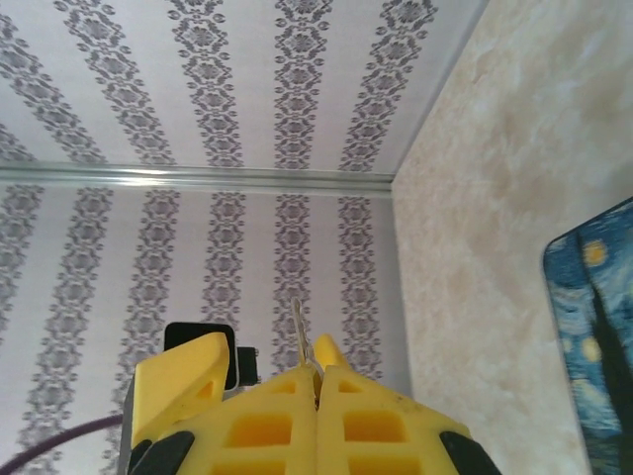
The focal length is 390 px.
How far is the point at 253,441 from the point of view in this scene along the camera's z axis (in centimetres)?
7.4

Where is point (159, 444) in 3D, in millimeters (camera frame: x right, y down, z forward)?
(-25, 32, 61)

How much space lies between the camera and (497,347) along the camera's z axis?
1.319ft

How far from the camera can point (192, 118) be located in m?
0.669

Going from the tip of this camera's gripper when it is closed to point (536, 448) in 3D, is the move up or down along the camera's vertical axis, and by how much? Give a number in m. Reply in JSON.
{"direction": "down", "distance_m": 0.147}

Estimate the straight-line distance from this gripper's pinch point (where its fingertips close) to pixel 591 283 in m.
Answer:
0.165

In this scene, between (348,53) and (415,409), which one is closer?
(415,409)

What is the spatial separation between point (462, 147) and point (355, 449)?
49.0cm

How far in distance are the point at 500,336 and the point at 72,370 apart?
0.685 m

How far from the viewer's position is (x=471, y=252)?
0.463 m

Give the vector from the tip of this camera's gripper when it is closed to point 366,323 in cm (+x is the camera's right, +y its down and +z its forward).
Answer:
(9.5, 12.1, 65.7)

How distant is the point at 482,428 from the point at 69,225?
790 mm

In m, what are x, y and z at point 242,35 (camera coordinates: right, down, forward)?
(-0.099, -0.277, 0.518)

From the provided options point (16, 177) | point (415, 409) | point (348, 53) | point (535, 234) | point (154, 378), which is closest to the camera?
point (415, 409)

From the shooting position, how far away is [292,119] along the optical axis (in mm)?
677

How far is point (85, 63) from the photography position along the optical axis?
555mm

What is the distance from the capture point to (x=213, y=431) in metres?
0.064

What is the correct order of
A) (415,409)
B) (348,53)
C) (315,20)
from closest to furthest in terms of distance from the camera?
(415,409)
(315,20)
(348,53)

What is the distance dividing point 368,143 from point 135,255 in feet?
1.639

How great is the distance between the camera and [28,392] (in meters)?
0.653

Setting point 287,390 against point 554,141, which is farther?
point 554,141

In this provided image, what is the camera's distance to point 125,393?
0.666 metres

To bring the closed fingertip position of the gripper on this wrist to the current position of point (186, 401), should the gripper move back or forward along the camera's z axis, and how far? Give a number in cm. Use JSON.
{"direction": "forward", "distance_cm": 2.8}

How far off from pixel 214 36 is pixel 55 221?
51.0 centimetres

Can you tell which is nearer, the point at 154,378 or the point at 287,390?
the point at 287,390

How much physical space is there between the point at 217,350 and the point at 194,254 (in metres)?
0.672

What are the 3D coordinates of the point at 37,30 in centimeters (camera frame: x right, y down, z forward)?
(-36.6, -27.7, 50.5)
